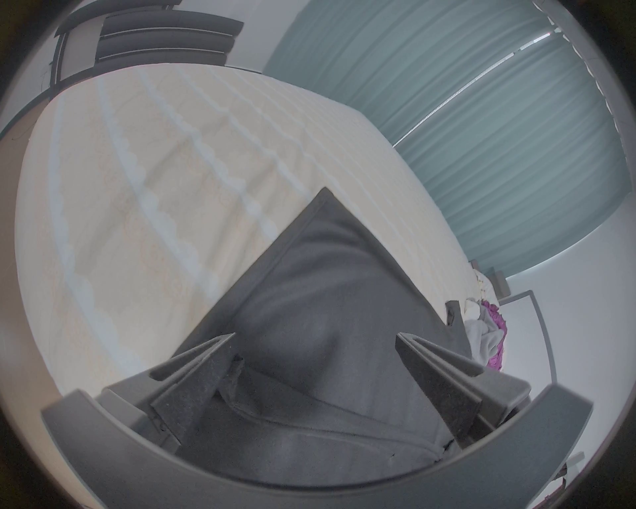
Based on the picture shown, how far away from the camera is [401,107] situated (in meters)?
1.01

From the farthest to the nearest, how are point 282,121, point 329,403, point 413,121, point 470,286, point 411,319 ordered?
point 413,121
point 470,286
point 282,121
point 411,319
point 329,403

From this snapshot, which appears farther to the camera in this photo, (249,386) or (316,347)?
(316,347)

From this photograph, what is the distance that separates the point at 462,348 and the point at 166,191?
2.117ft

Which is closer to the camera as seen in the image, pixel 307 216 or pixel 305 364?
pixel 305 364

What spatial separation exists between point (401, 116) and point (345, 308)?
1596 mm

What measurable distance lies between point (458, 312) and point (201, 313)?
1.987 ft

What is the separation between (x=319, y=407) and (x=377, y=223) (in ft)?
0.93

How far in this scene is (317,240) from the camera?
7.30 inches

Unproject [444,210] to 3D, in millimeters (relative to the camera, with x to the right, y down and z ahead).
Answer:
(1130, -387, 1283)

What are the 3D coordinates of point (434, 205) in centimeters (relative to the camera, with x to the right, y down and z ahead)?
(70.9, -29.7, 89.5)

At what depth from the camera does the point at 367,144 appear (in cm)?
53.6

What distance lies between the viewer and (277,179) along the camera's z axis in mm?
194

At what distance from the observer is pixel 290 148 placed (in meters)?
0.24

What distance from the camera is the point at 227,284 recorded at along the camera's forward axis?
0.388 feet

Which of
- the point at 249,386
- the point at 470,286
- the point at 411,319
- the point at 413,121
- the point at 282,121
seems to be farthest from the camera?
the point at 413,121

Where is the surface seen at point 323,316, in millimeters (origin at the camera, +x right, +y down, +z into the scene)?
(6, 57, 151)

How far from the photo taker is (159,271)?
0.301ft

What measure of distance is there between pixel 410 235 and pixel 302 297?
0.34 meters

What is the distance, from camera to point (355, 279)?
0.20 meters

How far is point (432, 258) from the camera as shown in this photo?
0.43 m

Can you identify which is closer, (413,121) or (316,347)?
(316,347)

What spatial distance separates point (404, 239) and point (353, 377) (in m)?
0.30
